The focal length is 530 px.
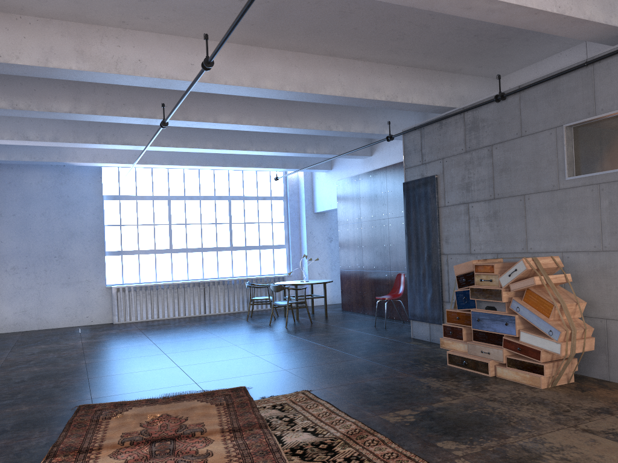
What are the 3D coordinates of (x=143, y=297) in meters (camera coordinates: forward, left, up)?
(12.57, 4.42, -1.28)

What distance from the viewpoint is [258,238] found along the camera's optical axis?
14226 millimetres

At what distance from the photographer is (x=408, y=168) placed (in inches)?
336

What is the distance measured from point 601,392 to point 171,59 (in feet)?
18.6

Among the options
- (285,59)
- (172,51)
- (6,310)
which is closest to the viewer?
(172,51)

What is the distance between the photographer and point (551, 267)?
554cm

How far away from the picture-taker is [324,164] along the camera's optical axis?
522 inches

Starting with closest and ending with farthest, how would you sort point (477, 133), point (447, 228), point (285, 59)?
point (285, 59), point (477, 133), point (447, 228)

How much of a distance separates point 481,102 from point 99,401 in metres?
5.78

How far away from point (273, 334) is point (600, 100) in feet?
21.1

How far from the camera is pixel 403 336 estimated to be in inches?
347

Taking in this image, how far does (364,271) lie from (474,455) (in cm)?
832

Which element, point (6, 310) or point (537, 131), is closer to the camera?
point (537, 131)

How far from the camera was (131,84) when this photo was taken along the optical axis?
6122 mm

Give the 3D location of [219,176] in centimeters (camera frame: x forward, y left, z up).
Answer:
(1382, 289, 171)

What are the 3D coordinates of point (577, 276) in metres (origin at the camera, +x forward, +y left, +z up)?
(5.77, -2.65, -0.36)

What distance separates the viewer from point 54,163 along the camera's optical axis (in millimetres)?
10794

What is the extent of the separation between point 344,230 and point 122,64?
7611mm

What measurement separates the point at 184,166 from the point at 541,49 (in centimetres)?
771

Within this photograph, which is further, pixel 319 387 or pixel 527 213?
pixel 527 213

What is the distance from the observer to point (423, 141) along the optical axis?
26.8 ft

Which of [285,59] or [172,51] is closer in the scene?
[172,51]

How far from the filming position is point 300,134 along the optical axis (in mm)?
10838
